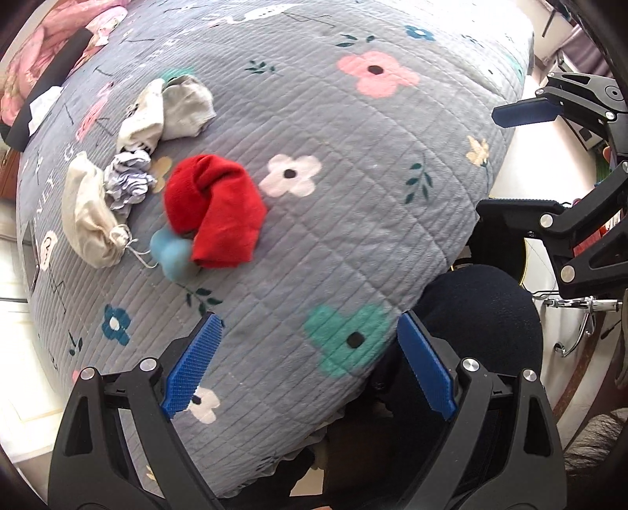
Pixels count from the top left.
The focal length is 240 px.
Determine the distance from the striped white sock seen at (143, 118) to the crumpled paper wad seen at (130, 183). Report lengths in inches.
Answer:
2.8 inches
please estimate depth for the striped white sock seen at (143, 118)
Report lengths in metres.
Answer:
0.183 metres
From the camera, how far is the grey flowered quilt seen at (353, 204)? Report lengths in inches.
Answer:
8.1 inches
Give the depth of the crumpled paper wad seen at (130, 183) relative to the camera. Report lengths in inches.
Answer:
7.3 inches
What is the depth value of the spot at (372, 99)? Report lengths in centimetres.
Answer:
21.9 centimetres
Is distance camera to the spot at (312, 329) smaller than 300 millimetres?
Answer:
yes
